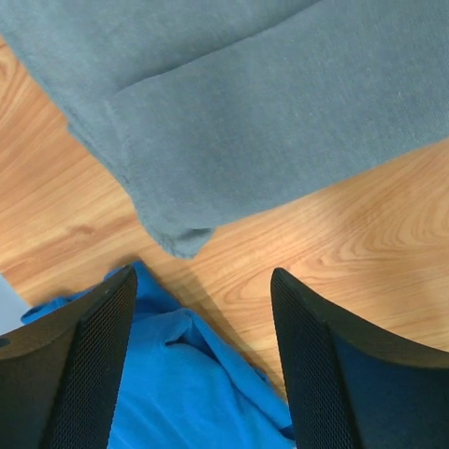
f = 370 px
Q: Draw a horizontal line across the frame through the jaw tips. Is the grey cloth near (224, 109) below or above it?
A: Above
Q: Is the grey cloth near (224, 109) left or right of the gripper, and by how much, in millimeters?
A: Right 10mm
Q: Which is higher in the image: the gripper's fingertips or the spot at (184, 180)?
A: The spot at (184, 180)
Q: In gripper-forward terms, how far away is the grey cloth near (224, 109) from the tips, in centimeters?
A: Around 8.2cm
